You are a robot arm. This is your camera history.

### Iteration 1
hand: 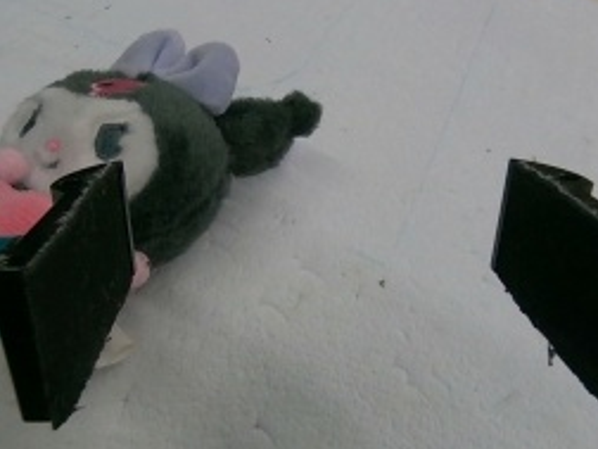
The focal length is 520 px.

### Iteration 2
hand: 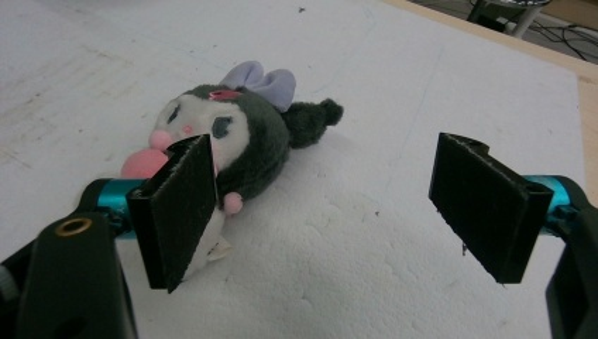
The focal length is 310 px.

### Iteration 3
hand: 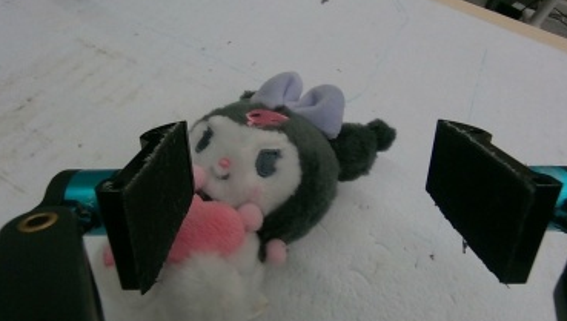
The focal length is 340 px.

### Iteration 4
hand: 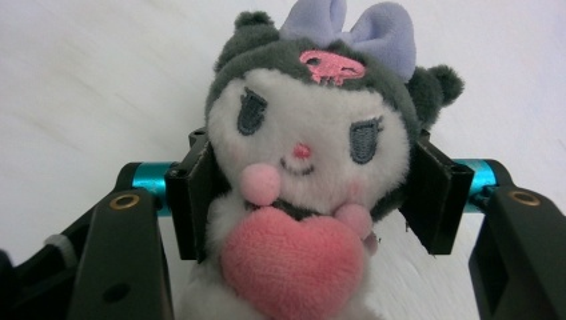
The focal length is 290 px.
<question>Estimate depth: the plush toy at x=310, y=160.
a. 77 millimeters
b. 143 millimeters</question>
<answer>a</answer>
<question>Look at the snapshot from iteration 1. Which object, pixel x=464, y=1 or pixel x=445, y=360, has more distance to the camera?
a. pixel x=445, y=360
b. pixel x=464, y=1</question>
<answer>b</answer>
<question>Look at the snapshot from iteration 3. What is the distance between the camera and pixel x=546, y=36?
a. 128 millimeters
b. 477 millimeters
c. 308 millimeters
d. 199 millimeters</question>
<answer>c</answer>
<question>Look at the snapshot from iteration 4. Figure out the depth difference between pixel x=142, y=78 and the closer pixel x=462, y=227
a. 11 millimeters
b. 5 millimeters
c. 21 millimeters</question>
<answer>c</answer>
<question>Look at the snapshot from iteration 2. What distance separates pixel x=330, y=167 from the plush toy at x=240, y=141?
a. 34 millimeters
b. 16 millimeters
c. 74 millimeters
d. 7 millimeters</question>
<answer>c</answer>
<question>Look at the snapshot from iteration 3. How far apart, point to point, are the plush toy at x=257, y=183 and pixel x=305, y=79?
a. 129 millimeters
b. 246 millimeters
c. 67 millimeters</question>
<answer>a</answer>
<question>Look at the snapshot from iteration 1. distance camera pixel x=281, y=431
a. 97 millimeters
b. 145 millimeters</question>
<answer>b</answer>
